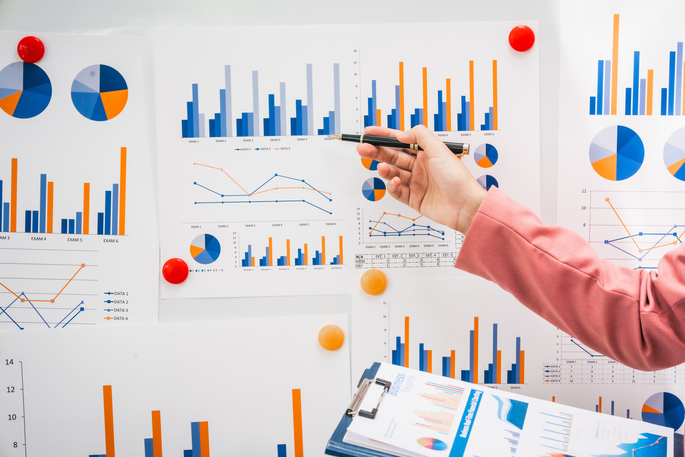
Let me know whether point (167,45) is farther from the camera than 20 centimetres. yes
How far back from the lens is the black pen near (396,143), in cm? 46.6 centimetres
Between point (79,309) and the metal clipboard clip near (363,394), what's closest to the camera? the metal clipboard clip near (363,394)
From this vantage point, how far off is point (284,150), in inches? 20.0 inches
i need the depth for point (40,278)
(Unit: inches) 20.2 inches
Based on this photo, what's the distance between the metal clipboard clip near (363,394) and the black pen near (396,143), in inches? 9.8 inches
